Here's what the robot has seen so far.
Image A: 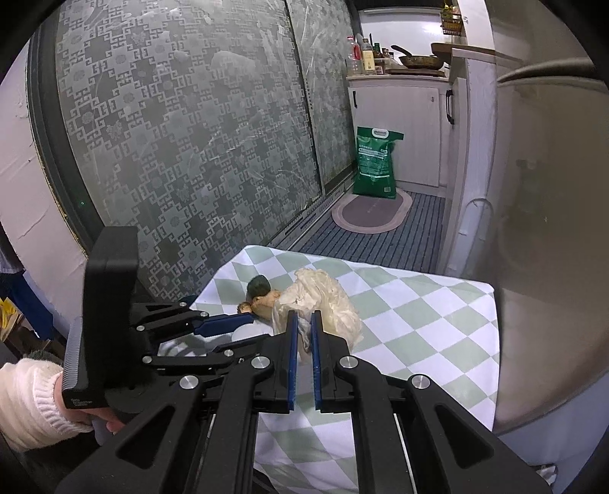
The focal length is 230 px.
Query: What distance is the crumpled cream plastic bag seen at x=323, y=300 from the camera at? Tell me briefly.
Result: Somewhere near 13.3 centimetres.
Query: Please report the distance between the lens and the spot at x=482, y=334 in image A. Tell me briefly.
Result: It's 15.1 centimetres away.
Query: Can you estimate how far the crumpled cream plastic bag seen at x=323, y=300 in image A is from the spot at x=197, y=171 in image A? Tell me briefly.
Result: Approximately 58.3 centimetres.
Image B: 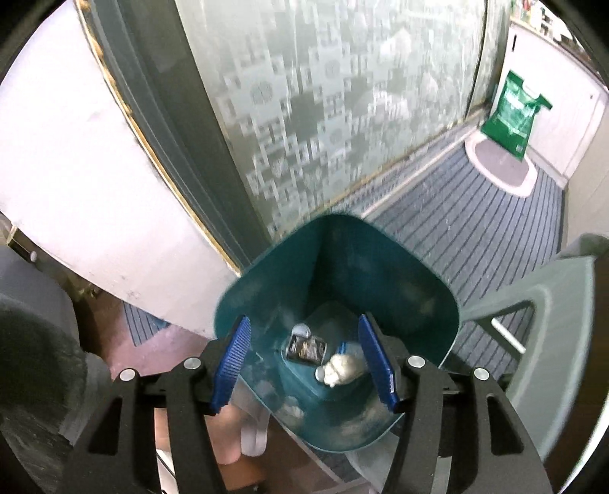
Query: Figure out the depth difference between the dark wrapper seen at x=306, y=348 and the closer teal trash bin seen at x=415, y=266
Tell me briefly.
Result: Looks like 18.8 centimetres.
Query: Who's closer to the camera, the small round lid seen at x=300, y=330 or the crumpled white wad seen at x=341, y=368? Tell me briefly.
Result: The crumpled white wad.
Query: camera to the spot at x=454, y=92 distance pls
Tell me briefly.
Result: Looks like 46.0 centimetres.
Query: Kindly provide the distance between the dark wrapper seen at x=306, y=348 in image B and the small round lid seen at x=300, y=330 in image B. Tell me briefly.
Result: I get 4.5 centimetres.
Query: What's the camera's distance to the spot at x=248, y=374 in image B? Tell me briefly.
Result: Depth: 22.0 centimetres.
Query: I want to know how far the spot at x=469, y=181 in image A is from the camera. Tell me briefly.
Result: About 37.7 centimetres.
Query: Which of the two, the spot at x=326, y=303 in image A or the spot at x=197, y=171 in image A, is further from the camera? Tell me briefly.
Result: The spot at x=197, y=171 in image A is further away.
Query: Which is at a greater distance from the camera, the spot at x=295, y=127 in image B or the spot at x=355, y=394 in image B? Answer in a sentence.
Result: The spot at x=355, y=394 in image B is the farther one.
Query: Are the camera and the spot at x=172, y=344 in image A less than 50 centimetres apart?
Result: yes
